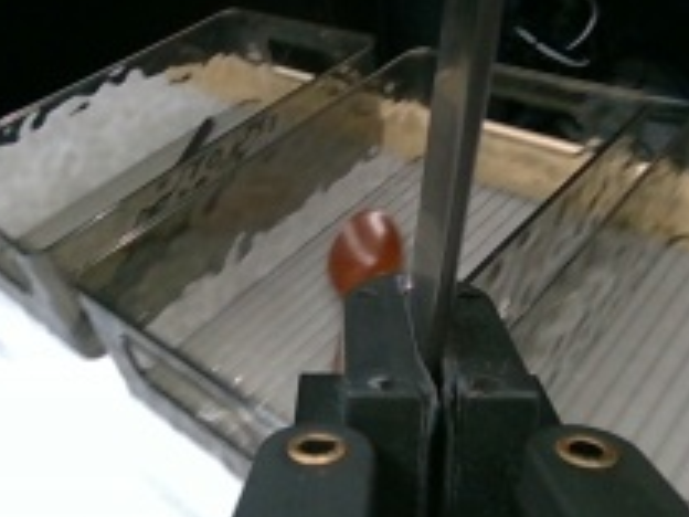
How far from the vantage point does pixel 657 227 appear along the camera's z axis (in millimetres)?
367

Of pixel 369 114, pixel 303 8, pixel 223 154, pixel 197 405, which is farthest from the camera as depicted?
pixel 303 8

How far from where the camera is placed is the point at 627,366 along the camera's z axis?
333 millimetres

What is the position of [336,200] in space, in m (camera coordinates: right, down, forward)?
(-0.005, -0.036, 0.446)

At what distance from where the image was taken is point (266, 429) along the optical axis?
0.253m

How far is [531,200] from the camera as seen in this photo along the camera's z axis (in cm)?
43.7

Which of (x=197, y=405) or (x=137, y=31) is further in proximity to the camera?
(x=137, y=31)

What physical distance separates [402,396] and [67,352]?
360 mm

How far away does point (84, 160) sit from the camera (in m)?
0.508

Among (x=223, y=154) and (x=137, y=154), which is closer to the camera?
(x=223, y=154)

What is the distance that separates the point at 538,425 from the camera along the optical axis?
0.245 ft

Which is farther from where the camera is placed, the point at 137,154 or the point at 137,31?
the point at 137,31

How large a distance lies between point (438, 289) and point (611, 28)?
1.780m

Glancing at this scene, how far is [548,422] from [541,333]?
22.3 cm

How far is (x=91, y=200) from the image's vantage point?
1.667 ft

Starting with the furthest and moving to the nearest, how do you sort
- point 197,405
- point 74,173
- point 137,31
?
point 137,31 > point 74,173 > point 197,405

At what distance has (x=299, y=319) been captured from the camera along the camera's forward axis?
0.386 m

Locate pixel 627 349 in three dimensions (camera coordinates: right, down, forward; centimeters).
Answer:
(13.4, 4.3, 34.0)

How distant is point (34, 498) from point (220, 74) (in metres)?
0.360

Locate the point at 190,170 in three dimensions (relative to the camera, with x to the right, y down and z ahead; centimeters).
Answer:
(-8.3, -4.7, 38.8)

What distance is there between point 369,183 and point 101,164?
0.199 metres

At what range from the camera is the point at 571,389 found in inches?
12.87

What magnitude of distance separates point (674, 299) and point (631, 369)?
53 millimetres
